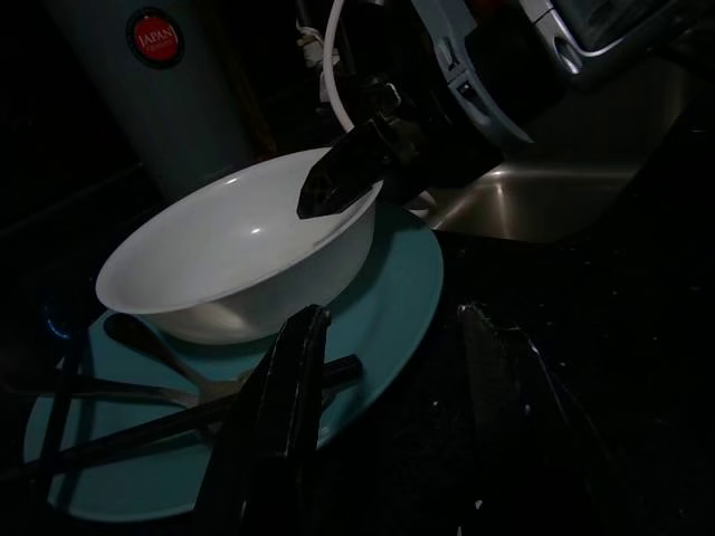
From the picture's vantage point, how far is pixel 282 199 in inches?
11.16

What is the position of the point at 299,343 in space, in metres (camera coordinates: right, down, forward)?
(-0.013, 0.016, 0.087)

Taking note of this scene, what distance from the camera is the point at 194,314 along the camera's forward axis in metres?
0.177

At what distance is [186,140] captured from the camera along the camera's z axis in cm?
42.3

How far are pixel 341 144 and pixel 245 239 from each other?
9.8cm

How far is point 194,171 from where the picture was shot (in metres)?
0.435

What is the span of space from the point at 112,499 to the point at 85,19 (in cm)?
37.6

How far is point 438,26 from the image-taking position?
0.184m

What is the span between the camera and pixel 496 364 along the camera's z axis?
0.086m

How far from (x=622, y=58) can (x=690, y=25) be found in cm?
2.2

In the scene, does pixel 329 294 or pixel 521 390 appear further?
pixel 329 294

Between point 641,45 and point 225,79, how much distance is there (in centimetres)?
39.8

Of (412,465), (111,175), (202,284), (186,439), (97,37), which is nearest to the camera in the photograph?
(412,465)

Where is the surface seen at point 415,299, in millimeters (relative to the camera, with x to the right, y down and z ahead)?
(22, 17, 200)

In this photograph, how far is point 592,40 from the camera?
150 mm

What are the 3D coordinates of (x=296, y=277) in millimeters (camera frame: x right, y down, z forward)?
(-28, 7, 181)

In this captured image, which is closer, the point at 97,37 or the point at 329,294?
the point at 329,294

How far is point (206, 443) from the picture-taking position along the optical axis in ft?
0.565

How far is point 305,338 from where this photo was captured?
0.089 metres

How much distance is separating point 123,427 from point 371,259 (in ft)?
0.453

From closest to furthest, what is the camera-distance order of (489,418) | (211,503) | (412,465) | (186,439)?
(211,503), (489,418), (412,465), (186,439)

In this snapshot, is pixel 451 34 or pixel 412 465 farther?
pixel 451 34

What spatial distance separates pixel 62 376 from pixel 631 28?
0.936 ft
